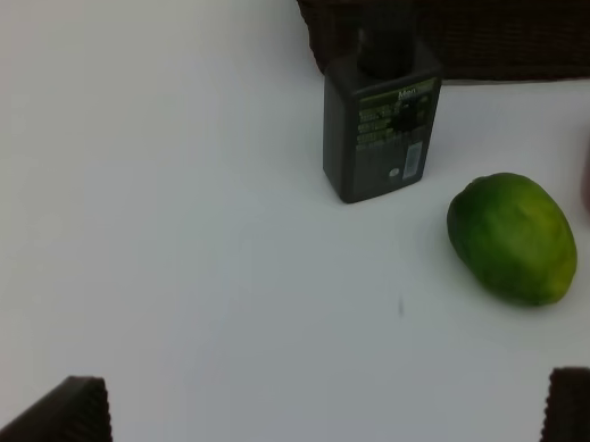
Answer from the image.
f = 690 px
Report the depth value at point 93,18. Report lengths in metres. 0.53
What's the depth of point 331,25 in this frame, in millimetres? 402
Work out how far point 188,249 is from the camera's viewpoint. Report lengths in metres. 0.38
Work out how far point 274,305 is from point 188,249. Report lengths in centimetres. 6
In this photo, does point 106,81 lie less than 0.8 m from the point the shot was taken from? yes
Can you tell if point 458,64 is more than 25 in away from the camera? no
